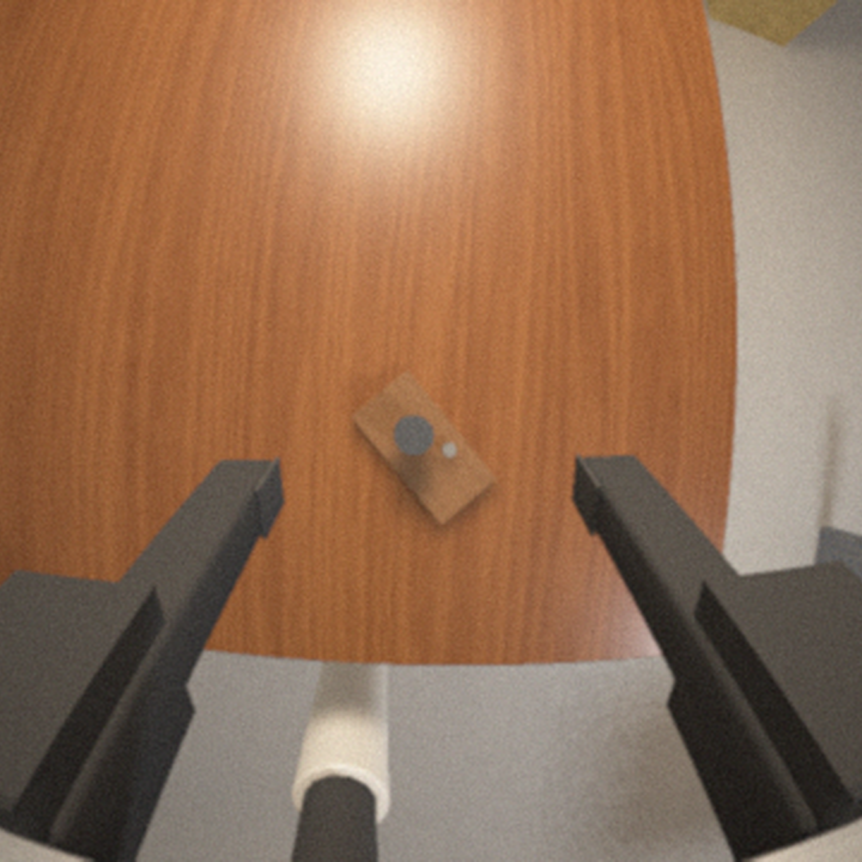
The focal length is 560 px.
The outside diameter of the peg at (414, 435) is 1 inch.
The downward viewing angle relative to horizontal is 85 degrees.
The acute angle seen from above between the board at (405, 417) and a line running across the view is 50 degrees.
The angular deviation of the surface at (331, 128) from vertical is 90 degrees.
